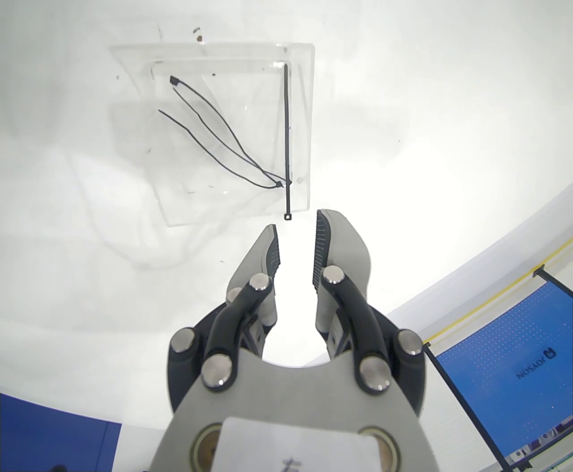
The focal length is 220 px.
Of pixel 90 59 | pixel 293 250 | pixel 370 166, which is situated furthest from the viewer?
pixel 293 250

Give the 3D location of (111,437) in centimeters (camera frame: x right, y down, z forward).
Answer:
(-34.8, 40.6, 35.3)

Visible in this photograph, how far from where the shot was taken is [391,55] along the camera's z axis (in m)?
0.14

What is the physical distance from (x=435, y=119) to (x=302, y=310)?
24.8cm

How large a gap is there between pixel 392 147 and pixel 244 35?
0.457 feet

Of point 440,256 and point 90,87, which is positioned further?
point 440,256

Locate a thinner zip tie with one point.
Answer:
(206, 125)

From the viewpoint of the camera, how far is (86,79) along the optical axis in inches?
4.27

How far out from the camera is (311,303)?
269 millimetres

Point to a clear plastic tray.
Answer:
(301, 54)

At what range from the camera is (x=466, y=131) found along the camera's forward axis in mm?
189

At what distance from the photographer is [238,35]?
0.12 metres

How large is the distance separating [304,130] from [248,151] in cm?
4.4

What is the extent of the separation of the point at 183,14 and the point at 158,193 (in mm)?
111

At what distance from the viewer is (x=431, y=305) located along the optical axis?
1923 millimetres

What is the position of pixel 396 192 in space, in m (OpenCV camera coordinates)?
(0.105, -0.035, 0.208)

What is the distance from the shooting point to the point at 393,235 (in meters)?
0.24

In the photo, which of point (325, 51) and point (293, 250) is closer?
point (325, 51)

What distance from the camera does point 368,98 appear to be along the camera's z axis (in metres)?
0.15
